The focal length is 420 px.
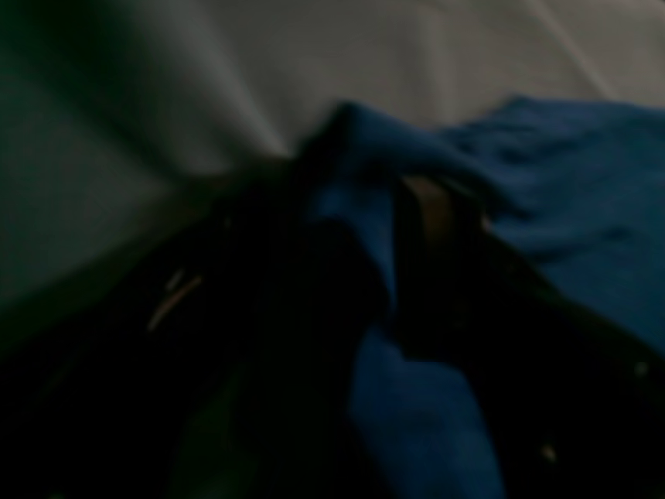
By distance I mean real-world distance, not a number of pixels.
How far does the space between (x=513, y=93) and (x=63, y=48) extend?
15.3cm

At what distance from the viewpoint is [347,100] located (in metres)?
0.132

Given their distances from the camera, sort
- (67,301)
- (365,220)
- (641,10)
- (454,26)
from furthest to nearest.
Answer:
1. (641,10)
2. (454,26)
3. (365,220)
4. (67,301)

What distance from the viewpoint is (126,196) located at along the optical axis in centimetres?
10.2

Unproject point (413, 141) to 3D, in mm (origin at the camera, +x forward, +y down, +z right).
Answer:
(134, -35, 26)

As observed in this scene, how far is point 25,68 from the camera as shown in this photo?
0.096 metres

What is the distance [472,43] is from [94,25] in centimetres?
12.9

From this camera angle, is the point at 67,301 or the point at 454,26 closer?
the point at 67,301

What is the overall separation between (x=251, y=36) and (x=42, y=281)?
8.3cm

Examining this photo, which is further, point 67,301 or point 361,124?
point 361,124

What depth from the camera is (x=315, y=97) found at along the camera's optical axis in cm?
12.8

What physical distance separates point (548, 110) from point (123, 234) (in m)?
0.167

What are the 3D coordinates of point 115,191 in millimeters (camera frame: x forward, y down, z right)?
(101, -14, -52)

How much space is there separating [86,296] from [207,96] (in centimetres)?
5.9

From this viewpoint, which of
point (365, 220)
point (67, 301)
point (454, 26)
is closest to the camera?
point (67, 301)

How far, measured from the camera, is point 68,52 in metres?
0.100

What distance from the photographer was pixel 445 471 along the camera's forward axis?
4.67 inches

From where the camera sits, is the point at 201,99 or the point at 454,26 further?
the point at 454,26

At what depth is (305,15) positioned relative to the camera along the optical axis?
12.9 cm

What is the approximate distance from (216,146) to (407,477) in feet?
0.343

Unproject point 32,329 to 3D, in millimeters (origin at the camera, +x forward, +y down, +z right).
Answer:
(92, 17, -64)

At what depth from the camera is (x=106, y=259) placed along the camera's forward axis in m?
0.099

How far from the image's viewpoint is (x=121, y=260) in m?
0.100
